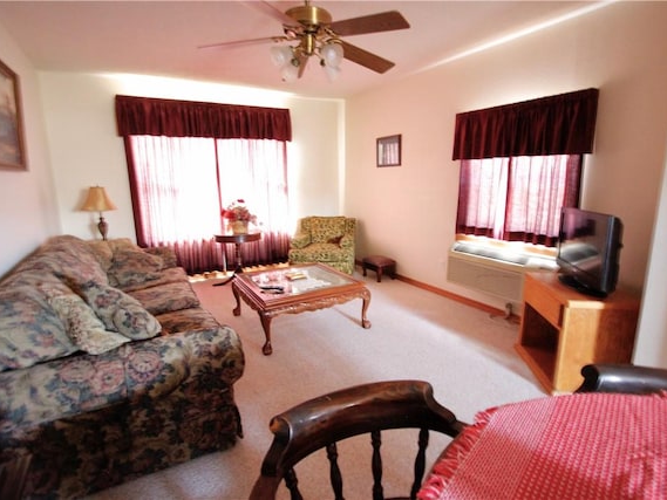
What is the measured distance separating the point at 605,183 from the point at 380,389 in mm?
2653

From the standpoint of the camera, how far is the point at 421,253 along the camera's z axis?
14.0ft

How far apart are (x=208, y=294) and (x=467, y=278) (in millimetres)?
2925

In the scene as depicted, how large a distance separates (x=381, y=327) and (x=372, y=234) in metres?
2.19

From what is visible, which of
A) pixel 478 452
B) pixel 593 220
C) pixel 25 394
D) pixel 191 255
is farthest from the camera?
pixel 191 255

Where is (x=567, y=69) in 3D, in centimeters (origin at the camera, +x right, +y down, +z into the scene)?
(181, -140, 266)

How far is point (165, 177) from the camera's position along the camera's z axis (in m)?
4.35

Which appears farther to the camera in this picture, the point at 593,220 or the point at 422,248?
the point at 422,248

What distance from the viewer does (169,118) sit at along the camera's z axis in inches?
165

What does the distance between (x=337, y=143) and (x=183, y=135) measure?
7.46ft

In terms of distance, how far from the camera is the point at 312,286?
9.72 feet

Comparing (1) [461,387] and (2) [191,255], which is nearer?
(1) [461,387]

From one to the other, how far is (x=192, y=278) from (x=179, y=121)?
203cm

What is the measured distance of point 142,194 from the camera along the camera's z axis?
4.25m

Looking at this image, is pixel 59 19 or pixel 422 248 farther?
pixel 422 248

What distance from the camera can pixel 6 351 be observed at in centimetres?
135

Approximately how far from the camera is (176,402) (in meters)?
1.55

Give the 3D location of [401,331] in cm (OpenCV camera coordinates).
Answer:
(60, 73, 306)

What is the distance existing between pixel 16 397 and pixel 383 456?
1.56 meters

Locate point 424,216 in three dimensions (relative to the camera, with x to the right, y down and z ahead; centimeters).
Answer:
(110, -41, 414)

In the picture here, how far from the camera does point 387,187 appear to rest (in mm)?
4671

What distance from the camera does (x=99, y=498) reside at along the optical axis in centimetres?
148

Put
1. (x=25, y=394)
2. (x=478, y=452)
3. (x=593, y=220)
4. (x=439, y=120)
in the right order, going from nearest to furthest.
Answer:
1. (x=478, y=452)
2. (x=25, y=394)
3. (x=593, y=220)
4. (x=439, y=120)
